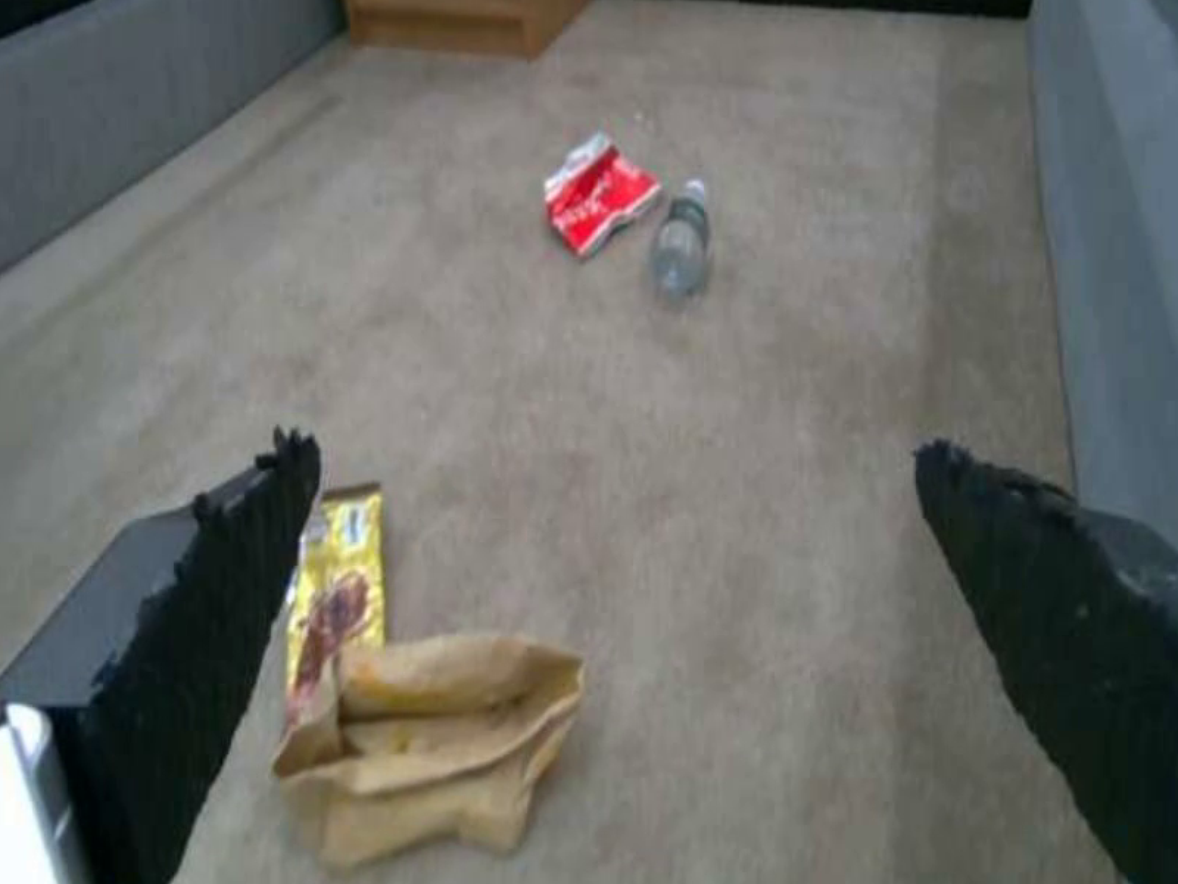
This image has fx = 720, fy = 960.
Q: For my depth test, please say which of the gold snack wrapper near (339, 587) and the red-and-white packet is the farther object.
A) the gold snack wrapper
B) the red-and-white packet
A: B) the red-and-white packet
Q: So how long's the brown paper bag?
A) 10.6 centimeters
B) 26.7 centimeters
C) 6.7 centimeters
D) 16.8 centimeters
A: D) 16.8 centimeters
